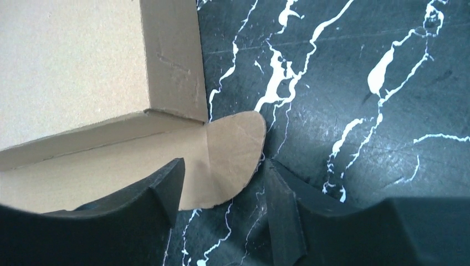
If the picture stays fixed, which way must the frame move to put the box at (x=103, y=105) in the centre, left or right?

left

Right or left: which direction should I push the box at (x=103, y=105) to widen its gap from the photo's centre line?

left

